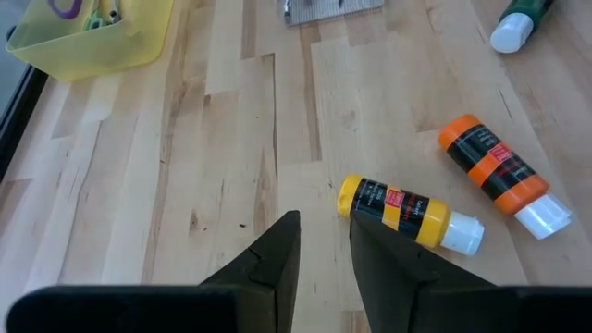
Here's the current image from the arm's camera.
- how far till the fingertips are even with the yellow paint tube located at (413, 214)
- Looks like 87 mm.
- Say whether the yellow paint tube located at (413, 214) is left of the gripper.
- No.
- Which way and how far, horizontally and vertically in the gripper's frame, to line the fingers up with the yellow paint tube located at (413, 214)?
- It's 69 mm right and 44 mm down in the gripper's frame.
